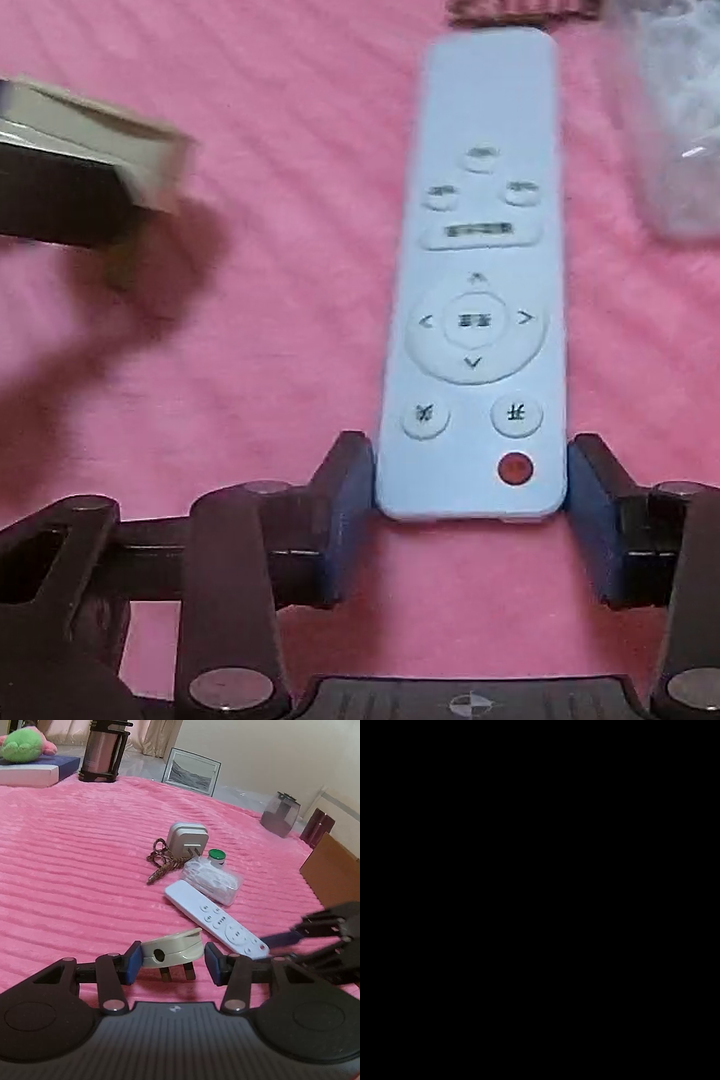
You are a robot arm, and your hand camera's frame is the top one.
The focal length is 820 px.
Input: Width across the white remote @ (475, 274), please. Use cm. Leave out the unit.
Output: 3.7
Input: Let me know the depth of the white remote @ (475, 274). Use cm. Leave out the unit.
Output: 17.6
